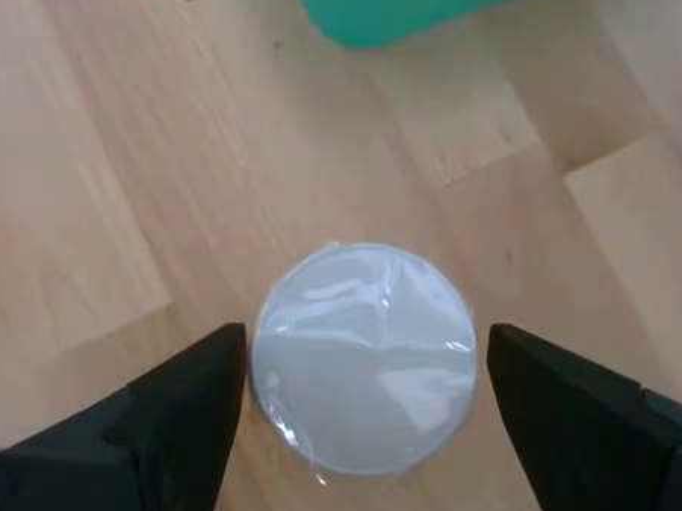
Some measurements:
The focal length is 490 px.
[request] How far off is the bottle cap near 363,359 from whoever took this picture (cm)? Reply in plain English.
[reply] Somewhere near 9.5 cm.
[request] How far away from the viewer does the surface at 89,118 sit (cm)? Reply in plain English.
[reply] The camera is 16.1 cm from the surface at 89,118.
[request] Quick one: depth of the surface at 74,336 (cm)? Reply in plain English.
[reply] Estimated at 14.8 cm.
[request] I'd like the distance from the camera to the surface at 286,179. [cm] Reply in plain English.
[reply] I'd estimate 16.4 cm.
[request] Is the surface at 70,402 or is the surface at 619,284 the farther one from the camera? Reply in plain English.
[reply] Looks like the surface at 619,284.
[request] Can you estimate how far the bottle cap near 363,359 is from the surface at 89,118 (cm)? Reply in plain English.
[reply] It comes to 12.8 cm.
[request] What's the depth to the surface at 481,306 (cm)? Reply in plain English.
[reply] The camera is 16.3 cm from the surface at 481,306.
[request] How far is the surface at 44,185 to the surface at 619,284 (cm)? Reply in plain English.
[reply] Somewhere around 19.6 cm.
